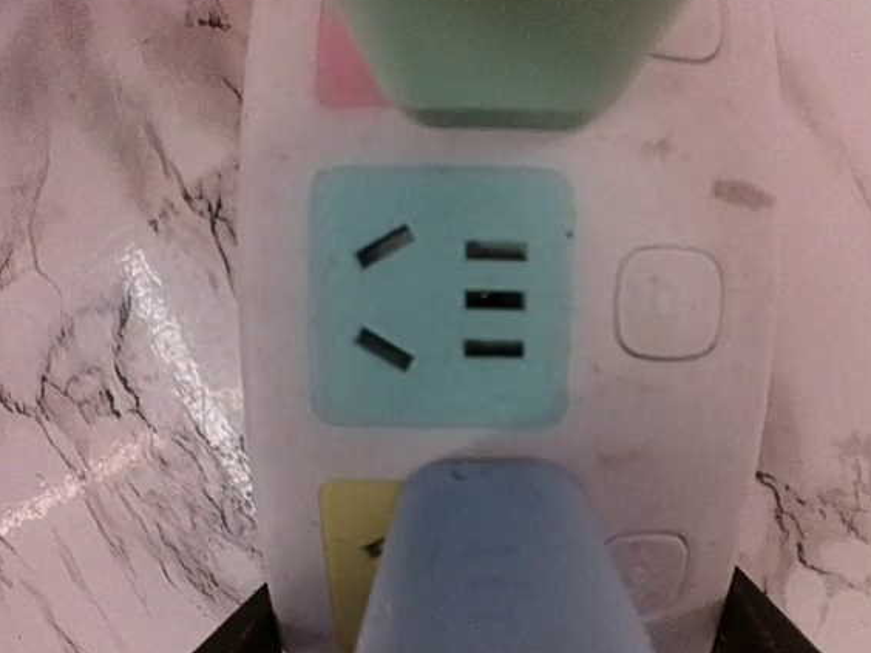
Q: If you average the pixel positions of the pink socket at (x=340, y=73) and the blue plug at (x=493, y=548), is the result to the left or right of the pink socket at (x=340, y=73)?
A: Right.
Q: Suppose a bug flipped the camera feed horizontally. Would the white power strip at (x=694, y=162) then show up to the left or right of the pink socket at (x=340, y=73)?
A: Left.
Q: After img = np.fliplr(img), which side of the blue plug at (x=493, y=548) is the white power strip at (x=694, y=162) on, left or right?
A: Left.
